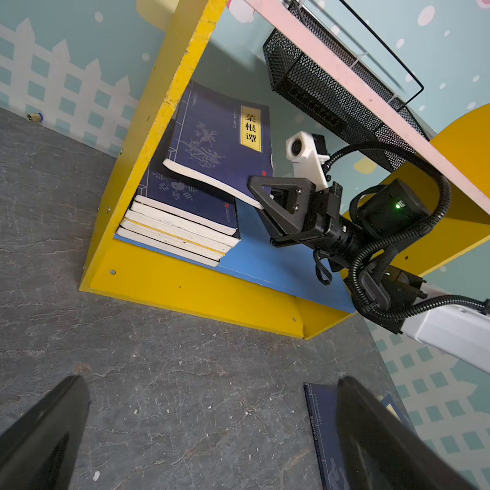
(1) With y pointing up, when moving the mouse from the yellow label at pixel (x=251, y=114) to the navy book at pixel (x=167, y=191), is the vertical offset negative or positive?
Solution: Negative.
(2) Rotating the picture 90 degrees counterclockwise, which would sit farther right, the yellow label at pixel (x=251, y=114) or the navy book at pixel (x=167, y=191)?
Solution: The navy book.
(3) Which side should I shove the navy book at pixel (x=167, y=191) from, right or left, so it slides out of the frame across the more distant side edge?
Solution: Left.
(4) In the camera image, is it false that the navy book at pixel (x=167, y=191) isn't on the yellow label at pixel (x=251, y=114)'s right?
Solution: No.
(5) As the wrist camera sees it, which direction, right or left, brings the gripper toward contact with the yellow label at pixel (x=251, y=114)?
Solution: Right.
